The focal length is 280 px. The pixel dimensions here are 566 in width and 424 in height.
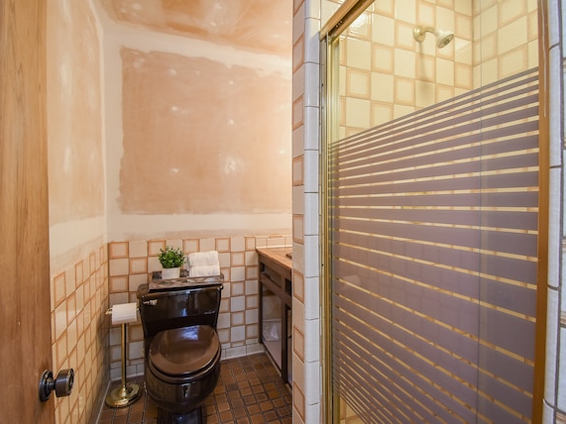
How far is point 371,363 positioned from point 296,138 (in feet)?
2.57

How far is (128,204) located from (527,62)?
2.16 metres

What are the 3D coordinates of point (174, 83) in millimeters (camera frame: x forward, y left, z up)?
(2083, 818, 965)

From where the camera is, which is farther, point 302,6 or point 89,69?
point 89,69

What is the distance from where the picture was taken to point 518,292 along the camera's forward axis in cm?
49

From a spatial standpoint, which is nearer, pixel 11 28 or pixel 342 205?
pixel 11 28

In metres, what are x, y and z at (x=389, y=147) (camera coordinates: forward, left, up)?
(0.76, -0.28, 0.17)

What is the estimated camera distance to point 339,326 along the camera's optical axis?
956 mm

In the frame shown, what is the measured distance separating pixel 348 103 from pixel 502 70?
1.54ft

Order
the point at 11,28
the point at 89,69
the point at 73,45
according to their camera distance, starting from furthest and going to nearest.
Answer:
the point at 89,69
the point at 73,45
the point at 11,28

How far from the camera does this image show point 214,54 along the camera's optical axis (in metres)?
2.18

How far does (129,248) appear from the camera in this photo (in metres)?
2.00

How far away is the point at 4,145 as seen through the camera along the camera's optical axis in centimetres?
47

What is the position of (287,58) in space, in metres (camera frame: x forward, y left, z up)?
(2.36, -0.04, 1.29)

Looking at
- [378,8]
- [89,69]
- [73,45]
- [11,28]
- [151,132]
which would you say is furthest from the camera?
[151,132]

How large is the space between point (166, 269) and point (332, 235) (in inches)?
55.0

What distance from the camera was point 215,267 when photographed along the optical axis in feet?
6.77

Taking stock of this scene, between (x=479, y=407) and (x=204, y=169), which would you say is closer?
(x=479, y=407)

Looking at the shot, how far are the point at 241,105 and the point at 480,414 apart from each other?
2.23 metres

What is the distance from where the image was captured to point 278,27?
1.95 metres

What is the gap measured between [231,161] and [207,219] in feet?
1.64

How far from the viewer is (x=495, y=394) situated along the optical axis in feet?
1.77

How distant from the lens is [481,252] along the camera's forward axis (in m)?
0.55
